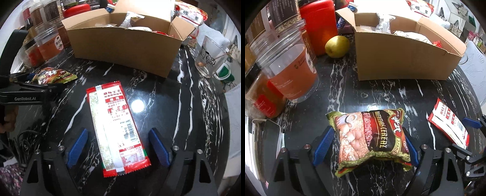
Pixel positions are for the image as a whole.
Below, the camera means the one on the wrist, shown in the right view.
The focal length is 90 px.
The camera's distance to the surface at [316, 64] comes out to 187 mm.
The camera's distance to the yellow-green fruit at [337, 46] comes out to 158 mm.
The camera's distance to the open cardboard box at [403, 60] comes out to 119 mm.
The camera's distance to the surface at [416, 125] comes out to 121 mm.
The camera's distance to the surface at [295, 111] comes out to 129 mm.
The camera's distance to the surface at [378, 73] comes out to 146 mm.
